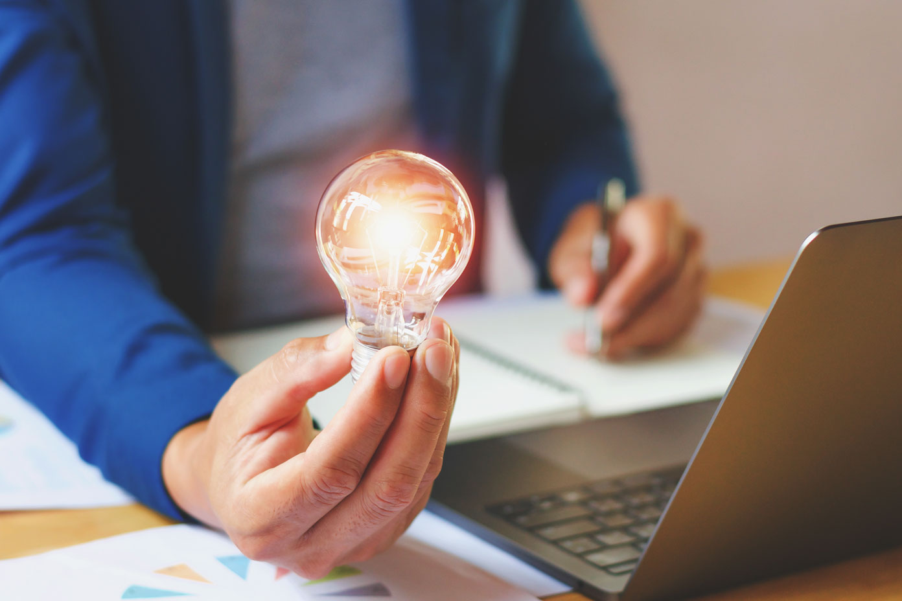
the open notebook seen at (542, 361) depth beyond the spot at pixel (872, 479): 11.9 inches
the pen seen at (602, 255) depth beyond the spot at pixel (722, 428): 16.2 inches
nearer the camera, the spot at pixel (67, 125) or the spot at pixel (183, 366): The spot at pixel (183, 366)
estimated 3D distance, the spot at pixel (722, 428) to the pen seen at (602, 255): 16.5 inches
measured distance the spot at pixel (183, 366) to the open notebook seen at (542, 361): 11.8 inches
